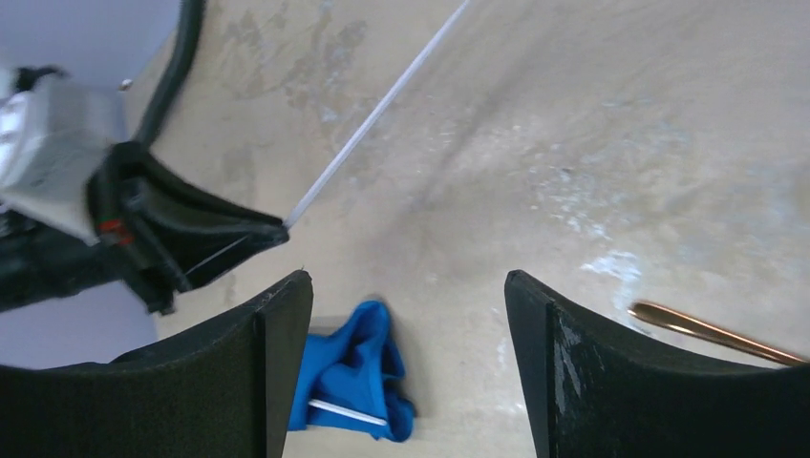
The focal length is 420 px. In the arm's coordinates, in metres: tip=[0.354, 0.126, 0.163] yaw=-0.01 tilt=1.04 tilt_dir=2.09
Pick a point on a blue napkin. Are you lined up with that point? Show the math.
Blue napkin: at (352, 367)
Spot straight below the gripper: (564, 250)
Offset right in the image: about -0.165 m
Offset up in the image: about -0.108 m
Image right, in the arm's axes = (cos(yaw), sin(yaw)) = (cos(-0.01), sin(-0.01)) = (1.000, -0.010)
Image up, in the arm's axes = (-sin(yaw), cos(yaw)) = (0.010, 1.000)
Move = offset right * image right + offset up * image up = -0.165 * (1.000, -0.010) + (-0.108) * (0.010, 1.000) = (-0.166, -0.106) m
New position = tip + move = (0.354, 0.126) + (-0.166, -0.106) = (0.188, 0.020) m
Distance to move = sqrt((-0.166)^2 + (-0.106)^2) = 0.197 m
Lined up (within 0.02 m)? 0.197 >= 0.02, so no
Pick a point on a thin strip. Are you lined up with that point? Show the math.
Thin strip: at (417, 62)
Spot straight below the gripper: (564, 250)
Offset right in the image: about -0.115 m
Offset up in the image: about 0.141 m
Image right, in the arm's axes = (cos(yaw), sin(yaw)) = (cos(-0.01), sin(-0.01)) = (1.000, -0.010)
Image up, in the arm's axes = (-sin(yaw), cos(yaw)) = (0.010, 1.000)
Move = offset right * image right + offset up * image up = -0.115 * (1.000, -0.010) + 0.141 * (0.010, 1.000) = (-0.114, 0.142) m
New position = tip + move = (0.354, 0.126) + (-0.114, 0.142) = (0.240, 0.268) m
Distance to move = sqrt((-0.114)^2 + 0.142^2) = 0.182 m
Lined up (within 0.02 m)? 0.182 >= 0.02, so no
